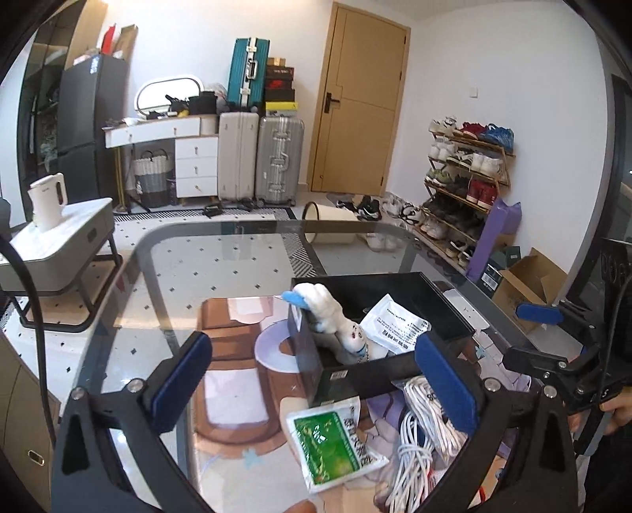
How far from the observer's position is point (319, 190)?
8.310 feet

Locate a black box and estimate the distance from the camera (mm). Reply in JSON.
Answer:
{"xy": [395, 367], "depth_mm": 190}

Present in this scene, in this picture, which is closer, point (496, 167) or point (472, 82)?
point (496, 167)

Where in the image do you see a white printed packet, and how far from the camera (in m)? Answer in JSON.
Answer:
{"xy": [395, 325], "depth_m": 0.271}

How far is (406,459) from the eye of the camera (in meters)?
0.155

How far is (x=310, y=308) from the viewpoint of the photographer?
205 mm

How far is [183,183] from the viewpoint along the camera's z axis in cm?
166.4

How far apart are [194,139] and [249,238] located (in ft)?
5.060

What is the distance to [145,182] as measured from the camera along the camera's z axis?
5.201ft

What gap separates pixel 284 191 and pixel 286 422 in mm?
1876

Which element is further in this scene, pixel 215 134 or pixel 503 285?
pixel 215 134

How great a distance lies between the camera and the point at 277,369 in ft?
0.783

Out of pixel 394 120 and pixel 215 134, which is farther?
pixel 394 120

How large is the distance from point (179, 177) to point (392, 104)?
2.250 metres

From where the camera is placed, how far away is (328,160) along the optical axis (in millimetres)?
2367

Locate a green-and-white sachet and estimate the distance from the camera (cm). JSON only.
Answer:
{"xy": [331, 441], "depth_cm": 16.4}

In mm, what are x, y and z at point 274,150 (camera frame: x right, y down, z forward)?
(-310, -857, 1709)

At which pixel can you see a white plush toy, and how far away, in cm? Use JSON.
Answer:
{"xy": [336, 320], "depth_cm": 21.4}

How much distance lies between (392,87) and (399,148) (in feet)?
2.416

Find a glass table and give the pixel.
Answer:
(221, 252)

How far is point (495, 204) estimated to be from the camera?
45.37 inches

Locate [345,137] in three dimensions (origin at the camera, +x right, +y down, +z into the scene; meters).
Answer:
(0.314, -1.299, 2.264)
